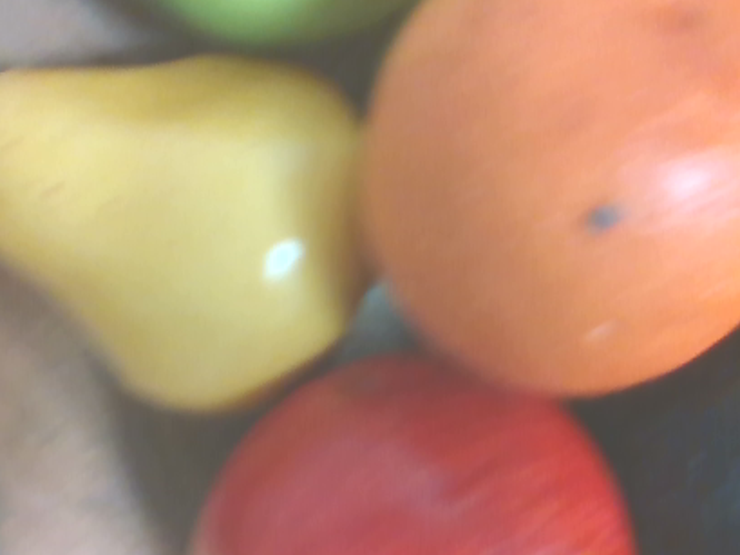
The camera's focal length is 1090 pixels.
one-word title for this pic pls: Fruit
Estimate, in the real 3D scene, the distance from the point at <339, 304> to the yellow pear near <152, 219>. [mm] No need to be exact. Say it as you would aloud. Thirty-seven millimetres.
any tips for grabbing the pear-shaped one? Close gently around the wide end, since the surface looks smooth and could slip.
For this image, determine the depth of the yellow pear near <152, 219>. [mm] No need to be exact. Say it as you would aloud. One hundred ninety-six millimetres.
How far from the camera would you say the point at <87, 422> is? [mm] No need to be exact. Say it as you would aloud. Two hundred twenty-seven millimetres.
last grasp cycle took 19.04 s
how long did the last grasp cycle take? 19.04 s
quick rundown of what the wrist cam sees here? It's a blurry close-up of fruit-like objects bunched together: a yellow pear shape on the left, a big round orange one on the right and a round red one at the bottom. Part of something green shows at the top edge. The background is dark, with a paler patch along the left.
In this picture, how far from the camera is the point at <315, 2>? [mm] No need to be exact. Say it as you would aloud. Two hundred three millimetres.
